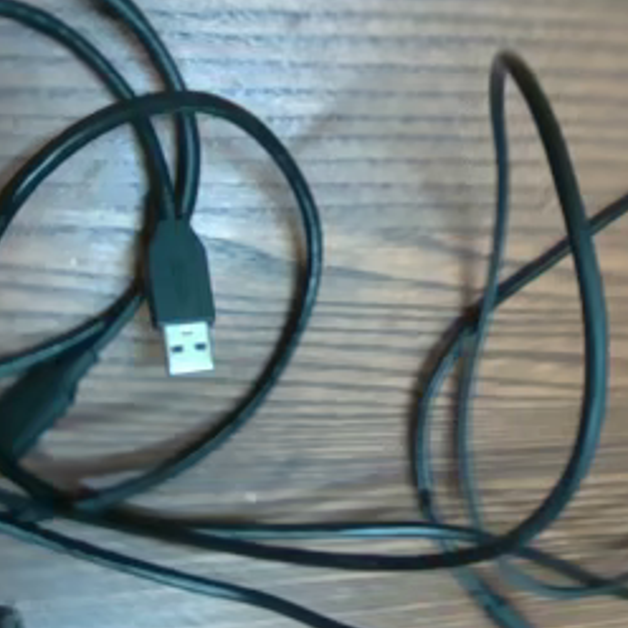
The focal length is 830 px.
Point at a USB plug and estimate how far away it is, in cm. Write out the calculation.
Position in the image: (178, 264)
Edge pixels: (168, 217), (190, 370)
Size in pixels = sqrt((190 - 168)^2 + (370 - 217)^2) = 155 px
Physical size: about 4.3 cm
Depth = focal length * physical size / size in pixels = 830 * 4.3 / 155 = 23.0 cm
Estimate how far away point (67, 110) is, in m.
0.216
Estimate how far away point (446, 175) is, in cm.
26.5
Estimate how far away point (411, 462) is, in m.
0.277
